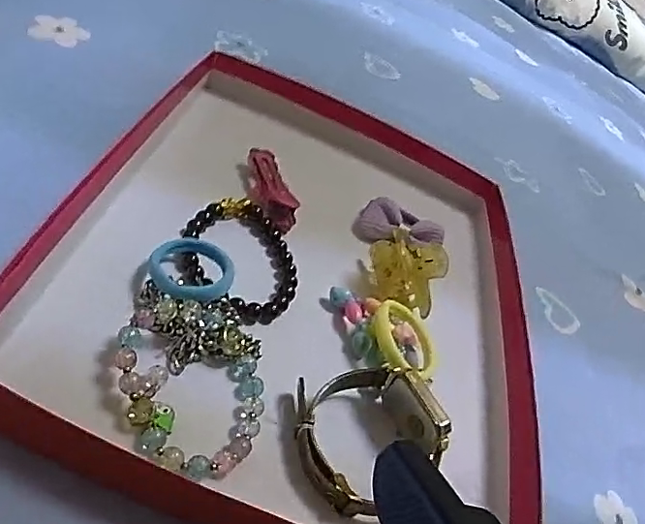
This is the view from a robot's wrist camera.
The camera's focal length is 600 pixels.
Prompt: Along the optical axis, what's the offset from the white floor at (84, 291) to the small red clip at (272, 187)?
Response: 88 mm

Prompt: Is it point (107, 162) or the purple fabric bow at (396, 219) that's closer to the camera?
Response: point (107, 162)

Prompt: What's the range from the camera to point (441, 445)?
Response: 220 mm

